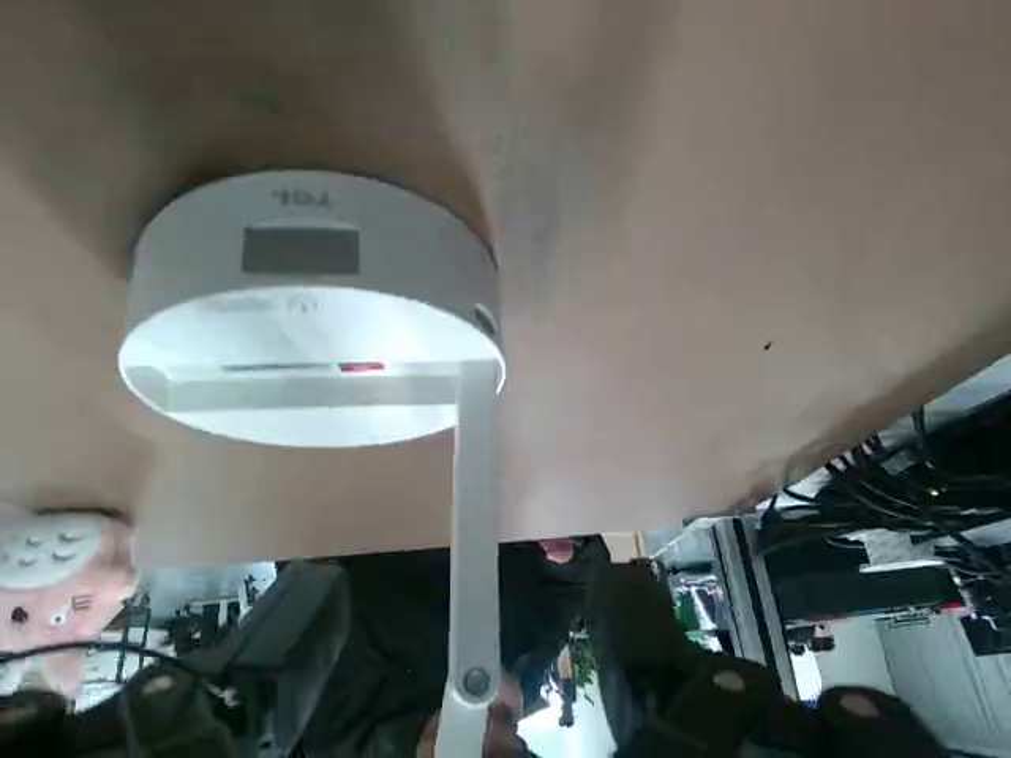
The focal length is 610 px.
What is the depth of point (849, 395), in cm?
35.8
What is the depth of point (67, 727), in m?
0.09
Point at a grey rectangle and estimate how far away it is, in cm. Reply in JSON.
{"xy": [272, 248], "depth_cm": 15.0}
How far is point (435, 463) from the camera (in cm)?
39.9
